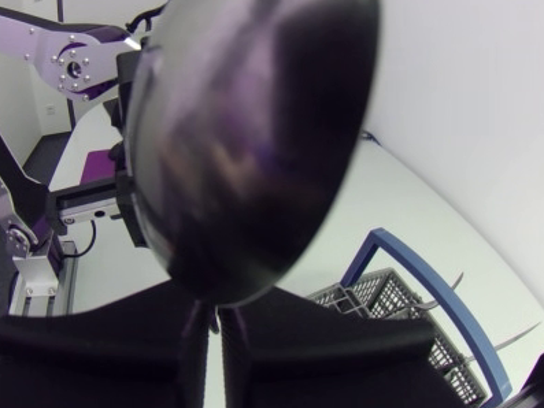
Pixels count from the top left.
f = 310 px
Query: Distance from camera to the spot at (113, 207): does it exceed 3.7 inches? Yes or no?
Result: yes
Query: Distance from camera to the spot at (19, 82): does it exceed 200 inches? Yes or no?
Result: no
Query: Distance from camera to the spot at (58, 256): does it exceed 30 inches? Yes or no?
Result: no
